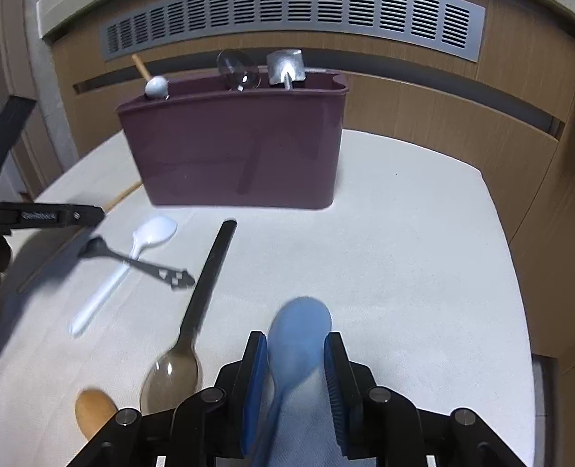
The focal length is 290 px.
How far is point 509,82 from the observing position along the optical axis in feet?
0.779

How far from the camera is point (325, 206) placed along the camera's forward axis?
9.67 inches

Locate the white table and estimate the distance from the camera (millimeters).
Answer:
[413, 254], 205 millimeters

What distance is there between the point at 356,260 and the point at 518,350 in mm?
139

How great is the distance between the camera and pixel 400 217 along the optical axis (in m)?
0.238

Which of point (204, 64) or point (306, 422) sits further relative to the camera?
point (204, 64)

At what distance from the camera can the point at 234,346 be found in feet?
0.504

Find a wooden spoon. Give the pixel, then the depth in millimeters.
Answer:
(94, 409), 113 millimeters

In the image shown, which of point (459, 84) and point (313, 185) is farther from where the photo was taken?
point (459, 84)

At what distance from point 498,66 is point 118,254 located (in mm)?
454

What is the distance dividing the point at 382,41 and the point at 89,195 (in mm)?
395

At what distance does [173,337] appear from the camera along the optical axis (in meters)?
0.157

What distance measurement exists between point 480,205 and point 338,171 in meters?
0.158

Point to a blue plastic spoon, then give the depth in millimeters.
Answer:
(296, 332), 153 millimeters

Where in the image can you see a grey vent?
[291,16]

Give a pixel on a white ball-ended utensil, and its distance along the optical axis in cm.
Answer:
(156,87), 21.8 cm

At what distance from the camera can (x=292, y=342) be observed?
5.80 inches

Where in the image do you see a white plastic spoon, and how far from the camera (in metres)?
(156, 230), 0.220 metres

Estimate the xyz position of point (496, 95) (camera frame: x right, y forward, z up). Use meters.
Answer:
(0.259, 0.262, 0.185)

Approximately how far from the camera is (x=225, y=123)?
0.643 ft

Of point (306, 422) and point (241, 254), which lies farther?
point (241, 254)

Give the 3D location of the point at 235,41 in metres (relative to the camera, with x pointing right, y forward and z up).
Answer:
(-0.073, 0.328, 0.269)

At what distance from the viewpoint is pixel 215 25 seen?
1.036 ft
